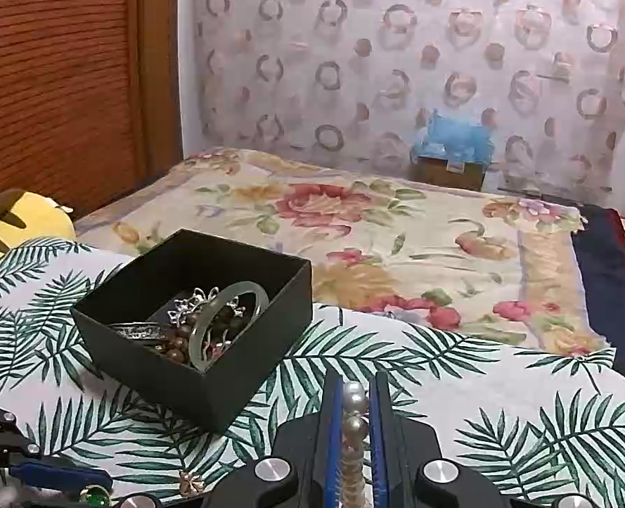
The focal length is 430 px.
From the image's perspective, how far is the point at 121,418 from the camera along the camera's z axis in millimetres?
258

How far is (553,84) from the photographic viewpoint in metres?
1.663

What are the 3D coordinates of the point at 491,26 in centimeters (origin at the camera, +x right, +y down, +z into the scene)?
(78.8, -106.2, 167.3)

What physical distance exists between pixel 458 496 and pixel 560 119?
2.102 metres

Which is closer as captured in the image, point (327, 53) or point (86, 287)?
point (86, 287)

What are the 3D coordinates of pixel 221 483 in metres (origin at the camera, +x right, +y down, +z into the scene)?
(-0.018, 0.044, 0.074)

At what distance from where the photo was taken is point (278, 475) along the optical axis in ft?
0.252

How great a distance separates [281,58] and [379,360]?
207.3 cm

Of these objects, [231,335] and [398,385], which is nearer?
[398,385]

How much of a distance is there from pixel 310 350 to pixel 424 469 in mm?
243

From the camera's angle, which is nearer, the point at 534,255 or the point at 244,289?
the point at 244,289

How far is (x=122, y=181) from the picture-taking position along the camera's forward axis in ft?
4.408

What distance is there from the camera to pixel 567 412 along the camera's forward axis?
0.806 feet

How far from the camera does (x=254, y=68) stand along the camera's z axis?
2.128 metres

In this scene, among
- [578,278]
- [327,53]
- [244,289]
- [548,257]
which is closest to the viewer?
[244,289]

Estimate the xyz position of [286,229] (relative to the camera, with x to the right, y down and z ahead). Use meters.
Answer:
(-0.067, -0.063, 1.119)

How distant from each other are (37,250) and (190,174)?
95.6cm

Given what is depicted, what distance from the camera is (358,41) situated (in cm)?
190.8

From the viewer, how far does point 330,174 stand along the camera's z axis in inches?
57.01

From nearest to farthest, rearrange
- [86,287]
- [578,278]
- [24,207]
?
[86,287]
[24,207]
[578,278]

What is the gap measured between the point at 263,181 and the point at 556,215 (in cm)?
94.3

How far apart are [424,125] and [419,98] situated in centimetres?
13.6

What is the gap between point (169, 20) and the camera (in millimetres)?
2028
